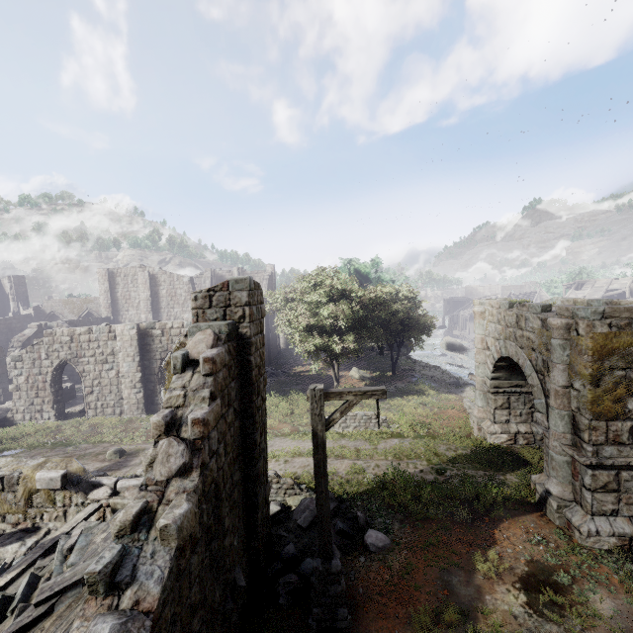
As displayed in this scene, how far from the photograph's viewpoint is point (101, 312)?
3944cm

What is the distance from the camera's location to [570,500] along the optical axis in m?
8.55

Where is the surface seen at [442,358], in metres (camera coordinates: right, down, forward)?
(20.73, 6.91, 52.03)

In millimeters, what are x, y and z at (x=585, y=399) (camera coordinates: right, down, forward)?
(6662, 2049, 7852)

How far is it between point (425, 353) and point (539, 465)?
4697cm

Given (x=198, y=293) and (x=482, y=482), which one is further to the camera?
(x=482, y=482)

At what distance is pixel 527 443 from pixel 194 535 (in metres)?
14.0

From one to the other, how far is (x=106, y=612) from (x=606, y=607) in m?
8.91

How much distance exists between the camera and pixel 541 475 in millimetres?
9922

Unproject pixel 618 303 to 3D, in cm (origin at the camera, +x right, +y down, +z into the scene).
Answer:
(876, -39, 918)

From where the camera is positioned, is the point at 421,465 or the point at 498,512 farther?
the point at 421,465

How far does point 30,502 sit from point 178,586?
272 inches

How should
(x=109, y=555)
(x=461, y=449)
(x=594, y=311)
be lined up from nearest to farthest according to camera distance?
(x=109, y=555)
(x=594, y=311)
(x=461, y=449)

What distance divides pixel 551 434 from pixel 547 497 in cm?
179

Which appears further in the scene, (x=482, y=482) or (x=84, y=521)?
(x=482, y=482)

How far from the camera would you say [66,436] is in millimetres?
17516

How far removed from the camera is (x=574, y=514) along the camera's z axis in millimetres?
8289

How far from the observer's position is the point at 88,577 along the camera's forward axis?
3287 mm

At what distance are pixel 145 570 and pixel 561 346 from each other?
10.0 meters

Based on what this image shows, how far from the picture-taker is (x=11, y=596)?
17.2 ft

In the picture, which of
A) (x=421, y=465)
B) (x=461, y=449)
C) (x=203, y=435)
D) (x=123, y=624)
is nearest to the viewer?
(x=123, y=624)

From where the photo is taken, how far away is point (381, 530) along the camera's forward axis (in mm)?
8797

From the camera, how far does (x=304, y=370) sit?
34031mm
